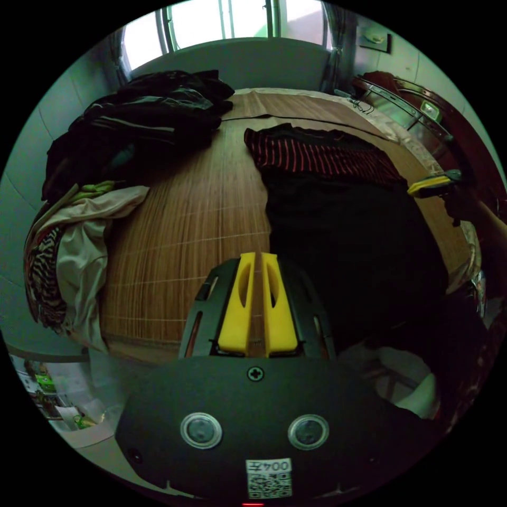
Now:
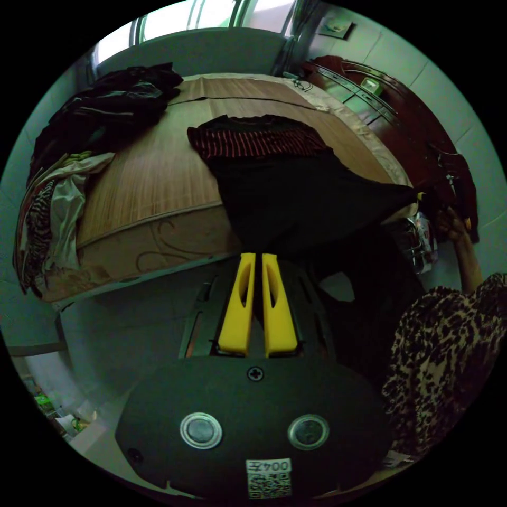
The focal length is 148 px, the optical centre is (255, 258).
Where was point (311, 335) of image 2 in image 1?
on the gripper
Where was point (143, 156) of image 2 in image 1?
[189, 194]
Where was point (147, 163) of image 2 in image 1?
[197, 212]
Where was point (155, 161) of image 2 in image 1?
[211, 210]
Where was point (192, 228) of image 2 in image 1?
hidden
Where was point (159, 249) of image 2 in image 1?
hidden
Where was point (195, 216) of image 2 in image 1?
hidden
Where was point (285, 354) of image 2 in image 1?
on the gripper
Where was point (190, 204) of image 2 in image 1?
hidden
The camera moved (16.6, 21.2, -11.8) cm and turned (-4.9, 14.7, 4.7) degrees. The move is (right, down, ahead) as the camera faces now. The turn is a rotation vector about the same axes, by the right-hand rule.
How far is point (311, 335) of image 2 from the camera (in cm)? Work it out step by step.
In image 1: it moves with the camera, so can't triangulate
Estimated depth ≈ 6.4 cm
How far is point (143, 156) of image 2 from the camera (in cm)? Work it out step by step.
In image 1: (189, 194)
Lens distortion: too large to triangulate
Estimated depth ≈ 36.5 cm
